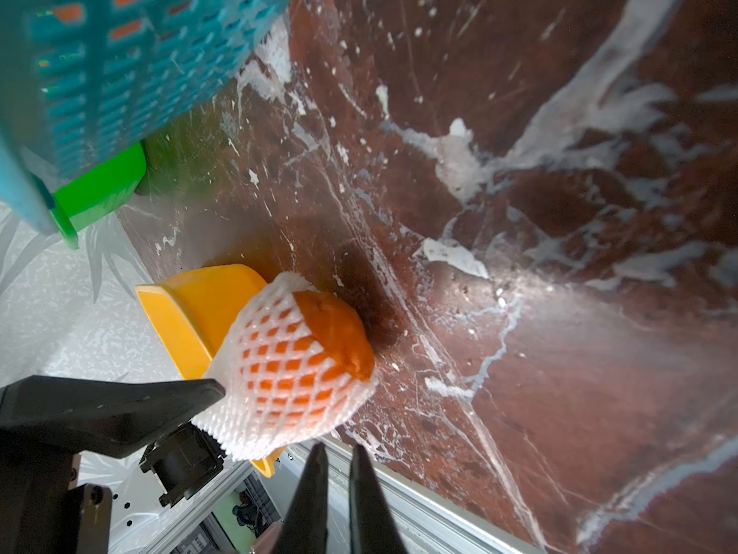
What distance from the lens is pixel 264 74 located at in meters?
0.14

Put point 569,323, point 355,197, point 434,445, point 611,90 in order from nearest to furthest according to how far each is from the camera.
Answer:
1. point 611,90
2. point 569,323
3. point 355,197
4. point 434,445

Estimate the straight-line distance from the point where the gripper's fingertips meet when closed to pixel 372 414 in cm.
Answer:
13.1

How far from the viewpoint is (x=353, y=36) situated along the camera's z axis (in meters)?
0.11

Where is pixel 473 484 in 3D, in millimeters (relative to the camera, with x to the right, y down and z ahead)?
(56, 106, 177)

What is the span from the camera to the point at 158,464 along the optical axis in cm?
39.5

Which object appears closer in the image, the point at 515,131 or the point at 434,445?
the point at 515,131

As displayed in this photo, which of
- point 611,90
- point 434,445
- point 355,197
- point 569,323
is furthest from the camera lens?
point 434,445

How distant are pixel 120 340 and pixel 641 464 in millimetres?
817

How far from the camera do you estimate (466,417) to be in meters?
0.16

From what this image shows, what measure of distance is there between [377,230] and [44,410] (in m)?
0.15

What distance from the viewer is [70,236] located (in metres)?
0.26

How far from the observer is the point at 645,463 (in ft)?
0.36

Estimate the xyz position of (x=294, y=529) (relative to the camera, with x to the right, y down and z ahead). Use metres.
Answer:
(-0.016, 0.050, 0.064)

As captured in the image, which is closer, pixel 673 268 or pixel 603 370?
pixel 673 268

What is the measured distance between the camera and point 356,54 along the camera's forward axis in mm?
110

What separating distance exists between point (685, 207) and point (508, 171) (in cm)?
3.8

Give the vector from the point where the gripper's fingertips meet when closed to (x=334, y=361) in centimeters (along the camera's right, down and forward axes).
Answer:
(-0.6, -1.6, 4.5)

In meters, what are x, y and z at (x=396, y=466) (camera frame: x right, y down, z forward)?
(0.018, 0.129, 0.229)

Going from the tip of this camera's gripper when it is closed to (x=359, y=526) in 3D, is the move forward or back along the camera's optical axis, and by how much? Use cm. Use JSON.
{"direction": "back", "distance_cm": 2.6}

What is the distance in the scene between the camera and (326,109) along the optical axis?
129 mm

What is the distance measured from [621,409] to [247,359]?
0.463ft

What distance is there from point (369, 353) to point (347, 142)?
90 mm

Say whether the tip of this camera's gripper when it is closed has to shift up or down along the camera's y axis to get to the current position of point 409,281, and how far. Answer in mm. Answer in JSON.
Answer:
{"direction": "up", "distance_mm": 49}

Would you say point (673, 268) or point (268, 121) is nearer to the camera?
point (673, 268)

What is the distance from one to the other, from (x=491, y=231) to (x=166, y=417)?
17.0 centimetres

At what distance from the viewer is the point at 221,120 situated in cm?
18.3
